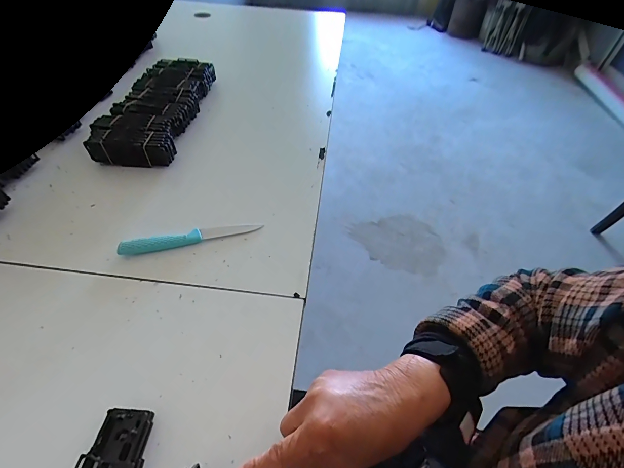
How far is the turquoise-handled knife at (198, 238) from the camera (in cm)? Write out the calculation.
Edges: (117, 250), (263, 225)
True size across the view ≈ 19.8 cm
Size in the image = √((263 - 117)² + (250 - 225)²) = 148 px
Focal length ≈ 320 px
Depth = focal length × true size / size in the image = 320 × 19.8 / 148 = 42.8 cm
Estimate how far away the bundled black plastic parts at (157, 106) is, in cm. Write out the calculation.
Edges: (180, 58), (122, 166)
True size across the view ≈ 24.0 cm
Size in the image = √((180 - 122)² + (166 - 58)²) = 123 px
Depth = focal length × true size / size in the image = 320 × 24.0 / 123 = 62.4 cm
